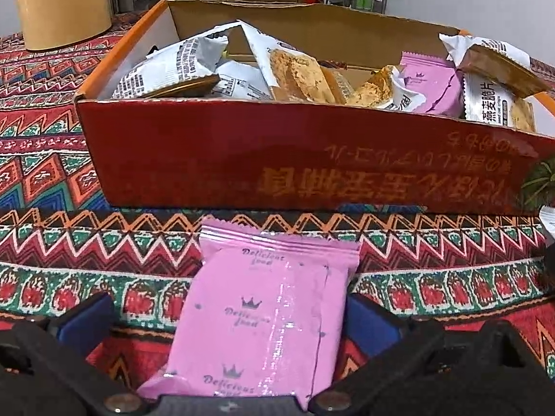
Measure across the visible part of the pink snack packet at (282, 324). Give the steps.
Actual size ≈ 6.0 cm
Endpoints: (182, 308), (341, 334)
Size in pixels = √((341 - 182)² + (334 - 308)²) = 161 px
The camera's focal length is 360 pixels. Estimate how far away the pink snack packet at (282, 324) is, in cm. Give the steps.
Distance from the camera = focal length · actual size / size in pixels = 360 · 6.0 / 161 = 13.4 cm
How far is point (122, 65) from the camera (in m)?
0.194
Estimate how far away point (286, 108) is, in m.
0.144
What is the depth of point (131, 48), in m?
0.211
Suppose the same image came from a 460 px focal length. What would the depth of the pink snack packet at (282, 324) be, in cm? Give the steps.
Distance from the camera = focal length · actual size / size in pixels = 460 · 6.0 / 161 = 17.1 cm
